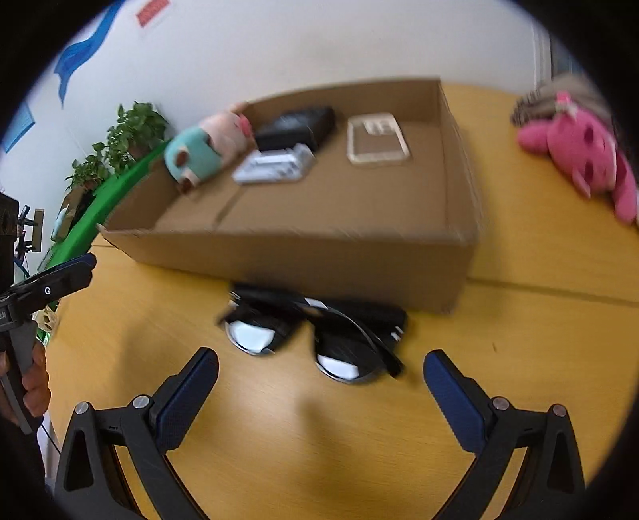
Which one's further back, pixel [321, 67] or pixel [380, 115]?
Pixel [321, 67].
Which one's further back, pixel [132, 217] or pixel [458, 388]?
Pixel [132, 217].
Which one's further back, pixel [282, 222] or pixel [364, 358]?
Pixel [282, 222].
How far does pixel [282, 222] sit from pixel [148, 275]?
20.7cm.
How much is the distance from pixel [321, 67] to pixel [132, 217]?
79.3cm.
Quick one: depth of pixel [148, 275]?
28.0cm.
Distance, pixel [380, 115] to pixel [458, 388]?
41.2cm.
